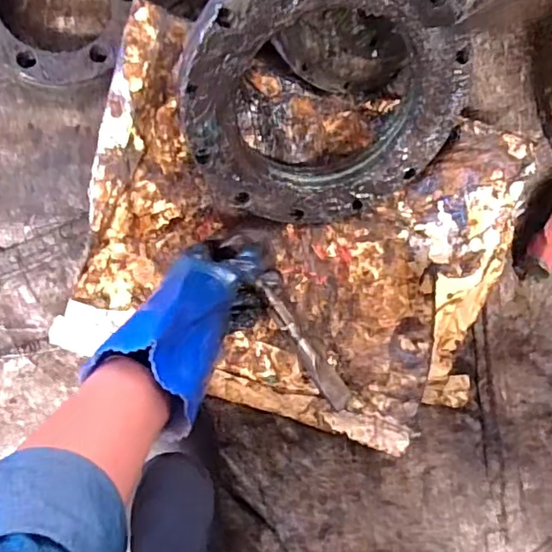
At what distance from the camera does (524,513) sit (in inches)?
24.35

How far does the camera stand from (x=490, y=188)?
52.9cm

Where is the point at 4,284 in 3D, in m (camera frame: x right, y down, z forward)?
(-0.264, 0.008, 0.537)

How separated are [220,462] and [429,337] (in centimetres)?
25.0

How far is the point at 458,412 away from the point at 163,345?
0.377 meters

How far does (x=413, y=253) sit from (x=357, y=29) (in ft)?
0.743

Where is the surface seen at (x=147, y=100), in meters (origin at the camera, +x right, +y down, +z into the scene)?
(-0.114, -0.157, 0.487)

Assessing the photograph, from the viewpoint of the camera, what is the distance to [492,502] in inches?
24.05

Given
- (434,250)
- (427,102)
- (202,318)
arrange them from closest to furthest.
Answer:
(202,318) < (427,102) < (434,250)

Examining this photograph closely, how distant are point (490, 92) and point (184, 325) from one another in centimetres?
43.1

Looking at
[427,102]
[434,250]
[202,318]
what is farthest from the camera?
[434,250]

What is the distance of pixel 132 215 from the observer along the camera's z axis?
50.8 cm

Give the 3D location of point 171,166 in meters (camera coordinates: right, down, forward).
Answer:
(-0.099, -0.104, 0.521)

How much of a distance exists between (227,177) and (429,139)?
0.196 metres

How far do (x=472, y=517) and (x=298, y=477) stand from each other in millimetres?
198

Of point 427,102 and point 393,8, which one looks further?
point 427,102

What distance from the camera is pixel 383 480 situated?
59.8cm

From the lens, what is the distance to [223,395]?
569mm

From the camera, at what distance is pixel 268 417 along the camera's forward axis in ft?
1.915

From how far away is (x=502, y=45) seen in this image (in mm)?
598

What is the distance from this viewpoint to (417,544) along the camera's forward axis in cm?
59.5

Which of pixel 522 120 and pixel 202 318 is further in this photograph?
pixel 522 120

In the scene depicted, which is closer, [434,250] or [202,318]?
[202,318]
